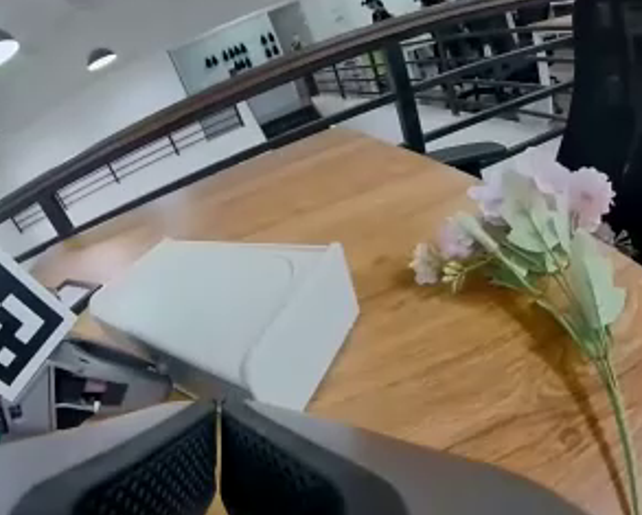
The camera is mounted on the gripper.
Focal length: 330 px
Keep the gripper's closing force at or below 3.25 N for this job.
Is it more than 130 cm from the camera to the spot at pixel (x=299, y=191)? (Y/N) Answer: N.
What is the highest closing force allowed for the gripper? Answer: 3.25 N
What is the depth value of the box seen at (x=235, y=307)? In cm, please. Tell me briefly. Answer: The depth is 25.4 cm.
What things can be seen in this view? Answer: Artificial-looking flowers, a white object, a wooden table, a black and white marker, railings and ceiling lamps
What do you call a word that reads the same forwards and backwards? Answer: A palindrome
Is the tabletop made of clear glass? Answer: No, it has a brown wood-grain surface.
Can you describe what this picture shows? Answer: A gripper points at a wooden table holding a white angular object and a stem of pale pink flowers, with a dark railing and a room behind it.
